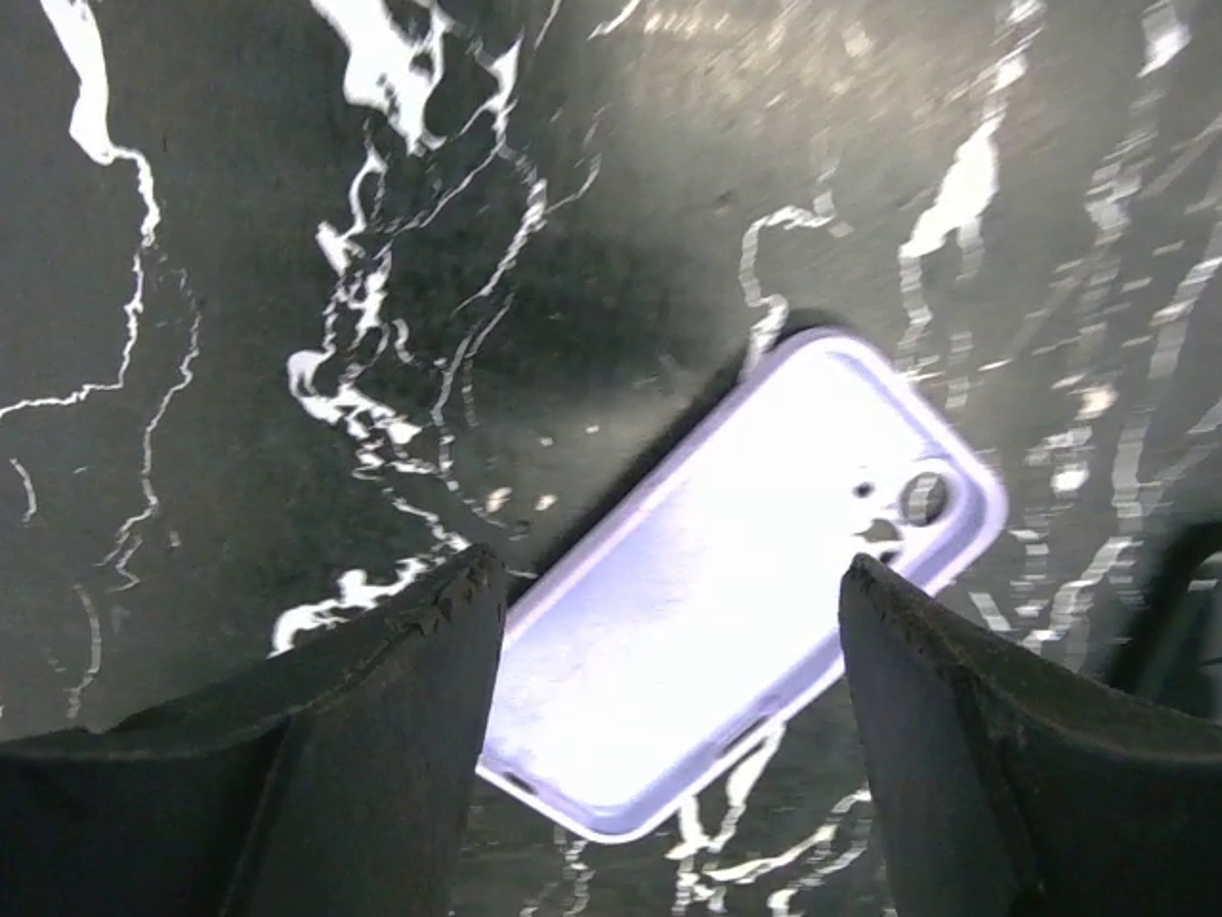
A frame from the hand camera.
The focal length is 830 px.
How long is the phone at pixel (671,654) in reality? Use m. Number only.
0.158
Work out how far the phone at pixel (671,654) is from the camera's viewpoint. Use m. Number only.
0.229
